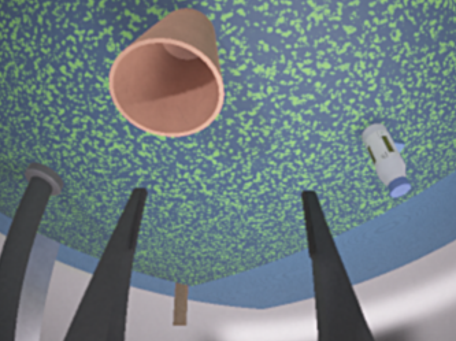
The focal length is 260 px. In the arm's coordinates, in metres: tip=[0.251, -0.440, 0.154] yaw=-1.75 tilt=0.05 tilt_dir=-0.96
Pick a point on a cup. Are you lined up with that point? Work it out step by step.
Cup: pixel (170, 76)
Spot straight below the gripper: (229, 32)
Error right in the picture ≈ -0.060 m
Error up in the picture ≈ -0.031 m
Picture right, in the arm's axes = (cos(yaw), sin(yaw)) = (cos(-1.75), sin(-1.75)) = (-0.178, -0.984)
Picture up, in the arm's axes = (-sin(yaw), cos(yaw)) = (0.984, -0.178)
Move = error right * picture right + error up * picture up = -0.060 * (-0.178, -0.984) + (-0.031) * (0.984, -0.178) = (-0.020, 0.065) m
New position = tip + move = (0.251, -0.440) + (-0.020, 0.065) = (0.231, -0.375) m
Length of the move = sqrt((-0.020)^2 + 0.065^2) = 0.068 m
Lined up (within 0.02 m)? 0.068 >= 0.02, so no
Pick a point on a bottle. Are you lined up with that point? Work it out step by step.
Bottle: pixel (386, 159)
Spot straight below the gripper: (229, 32)
Error right in the picture ≈ 0.209 m
Error up in the picture ≈ -0.138 m
Picture right, in the arm's axes = (cos(yaw), sin(yaw)) = (cos(-1.75), sin(-1.75)) = (-0.178, -0.984)
Picture up, in the arm's axes = (-sin(yaw), cos(yaw)) = (0.984, -0.178)
Move = error right * picture right + error up * picture up = 0.209 * (-0.178, -0.984) + (-0.138) * (0.984, -0.178) = (-0.173, -0.181) m
New position = tip + move = (0.251, -0.440) + (-0.173, -0.181) = (0.078, -0.621) m
Length of the move = sqrt((-0.173)^2 + (-0.181)^2) = 0.250 m
Lined up (within 0.02 m)? 0.250 >= 0.02, so no
